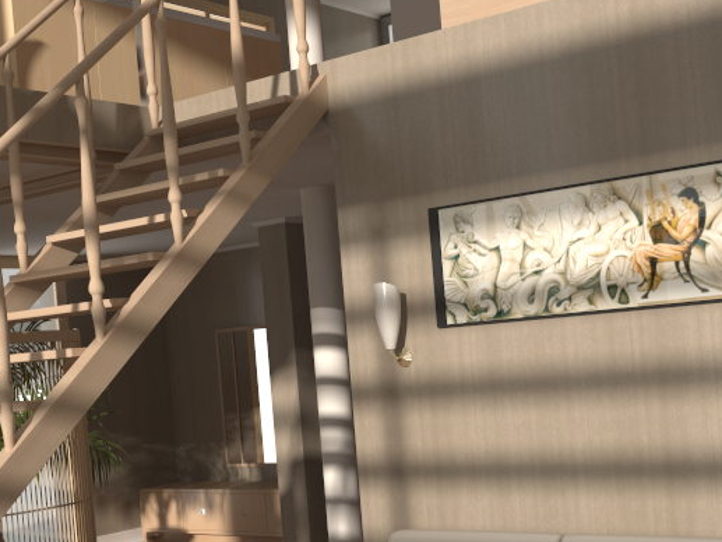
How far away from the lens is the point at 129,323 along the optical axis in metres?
4.36

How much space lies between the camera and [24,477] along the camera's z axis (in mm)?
3928

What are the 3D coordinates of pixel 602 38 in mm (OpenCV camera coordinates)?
(886, -849, 4665)

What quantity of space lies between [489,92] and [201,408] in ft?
20.2

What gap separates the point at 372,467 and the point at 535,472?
0.79 meters

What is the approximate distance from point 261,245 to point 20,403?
4.66 meters

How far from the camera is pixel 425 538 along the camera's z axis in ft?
15.1

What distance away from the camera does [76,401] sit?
4133 mm

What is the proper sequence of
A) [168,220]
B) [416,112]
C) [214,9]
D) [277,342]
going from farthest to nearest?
[214,9] → [277,342] → [416,112] → [168,220]

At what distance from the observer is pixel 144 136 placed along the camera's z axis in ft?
19.7

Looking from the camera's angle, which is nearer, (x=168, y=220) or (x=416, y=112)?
(x=168, y=220)

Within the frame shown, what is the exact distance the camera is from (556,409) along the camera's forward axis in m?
4.76

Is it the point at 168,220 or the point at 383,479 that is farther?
the point at 383,479

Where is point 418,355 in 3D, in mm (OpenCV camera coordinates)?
(237, 352, 5143)

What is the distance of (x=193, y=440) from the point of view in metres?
10.6

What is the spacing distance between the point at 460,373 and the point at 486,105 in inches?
42.1

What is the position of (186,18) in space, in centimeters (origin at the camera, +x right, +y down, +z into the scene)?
(-109, -156, 782)

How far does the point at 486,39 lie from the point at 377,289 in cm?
107

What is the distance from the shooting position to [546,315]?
4.77 meters

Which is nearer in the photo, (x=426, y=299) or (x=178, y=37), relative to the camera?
(x=426, y=299)

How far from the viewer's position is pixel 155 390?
34.7 ft

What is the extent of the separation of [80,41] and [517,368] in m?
2.45

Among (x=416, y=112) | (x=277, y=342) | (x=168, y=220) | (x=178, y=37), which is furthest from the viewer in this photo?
(x=277, y=342)
